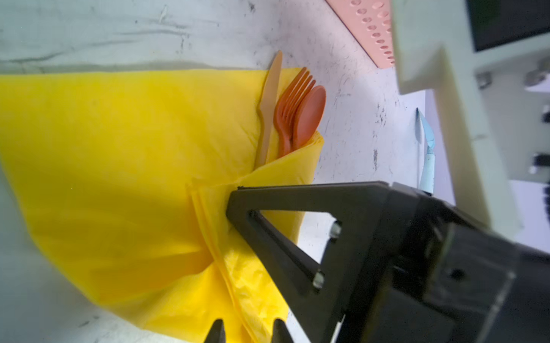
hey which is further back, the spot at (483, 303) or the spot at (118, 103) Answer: The spot at (118, 103)
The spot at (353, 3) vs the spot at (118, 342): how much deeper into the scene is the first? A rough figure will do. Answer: Roughly 166 mm
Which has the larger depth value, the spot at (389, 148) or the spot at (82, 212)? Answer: The spot at (389, 148)
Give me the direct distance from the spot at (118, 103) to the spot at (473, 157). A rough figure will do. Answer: Roughly 129 mm
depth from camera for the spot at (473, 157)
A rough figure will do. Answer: Roughly 85 mm
